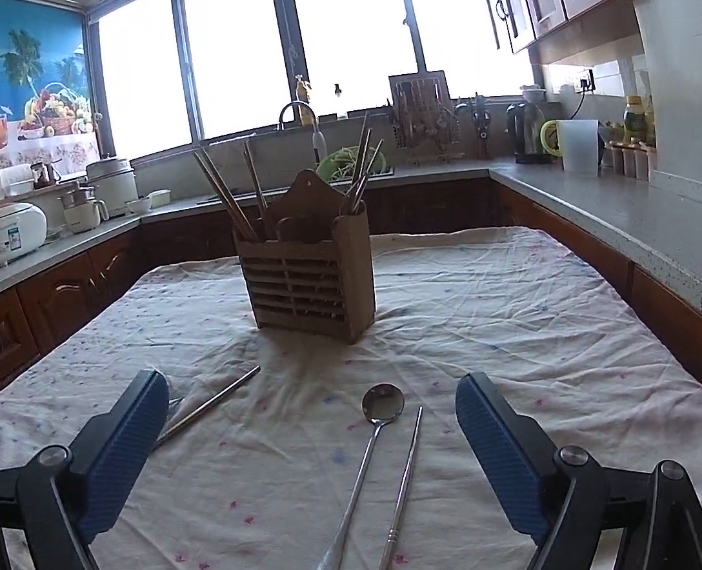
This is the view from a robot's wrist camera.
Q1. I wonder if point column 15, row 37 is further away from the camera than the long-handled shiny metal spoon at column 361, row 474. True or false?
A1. True

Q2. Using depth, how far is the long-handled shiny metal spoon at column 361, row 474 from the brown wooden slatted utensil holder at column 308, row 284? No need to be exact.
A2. 234 millimeters

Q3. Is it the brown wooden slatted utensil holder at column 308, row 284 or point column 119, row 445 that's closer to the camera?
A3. Point column 119, row 445

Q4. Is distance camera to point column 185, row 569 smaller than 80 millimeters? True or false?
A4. False

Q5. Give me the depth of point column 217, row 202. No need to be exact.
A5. 1521 millimeters

